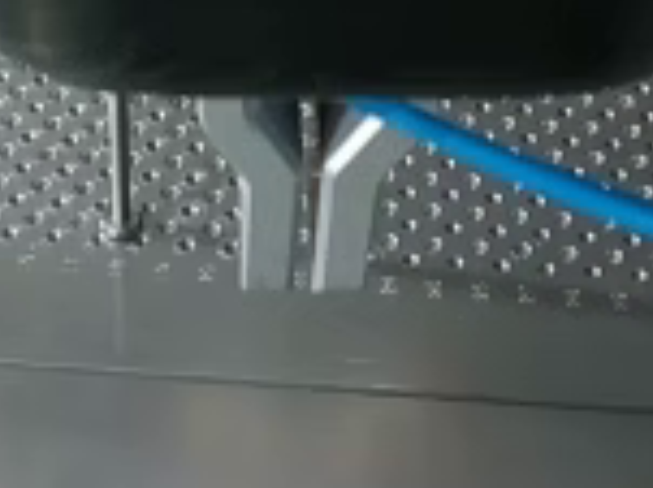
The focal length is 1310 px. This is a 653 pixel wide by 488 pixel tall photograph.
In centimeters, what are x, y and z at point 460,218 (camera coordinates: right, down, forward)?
(6.1, -1.2, 61.3)

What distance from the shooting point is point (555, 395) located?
0.556 m

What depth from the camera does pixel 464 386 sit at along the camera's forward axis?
553mm

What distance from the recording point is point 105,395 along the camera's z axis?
53.3cm

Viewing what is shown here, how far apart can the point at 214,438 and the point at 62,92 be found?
207 millimetres

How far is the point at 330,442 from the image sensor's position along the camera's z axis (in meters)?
0.530

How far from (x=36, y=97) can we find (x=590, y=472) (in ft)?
1.019

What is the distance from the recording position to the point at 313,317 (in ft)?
1.865

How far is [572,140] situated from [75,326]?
26.1 centimetres

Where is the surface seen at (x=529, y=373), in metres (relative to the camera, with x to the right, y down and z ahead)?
(0.084, 0.054, 0.561)

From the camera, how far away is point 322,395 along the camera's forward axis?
0.545m

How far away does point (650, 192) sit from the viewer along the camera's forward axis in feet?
2.082

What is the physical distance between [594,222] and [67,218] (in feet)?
0.795

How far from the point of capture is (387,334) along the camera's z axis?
1.860ft

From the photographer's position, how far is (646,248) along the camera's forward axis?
61.1cm

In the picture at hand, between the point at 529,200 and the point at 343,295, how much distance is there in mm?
108

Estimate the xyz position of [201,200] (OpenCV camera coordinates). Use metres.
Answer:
(-0.058, -0.020, 0.603)

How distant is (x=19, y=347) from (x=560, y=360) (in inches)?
8.93
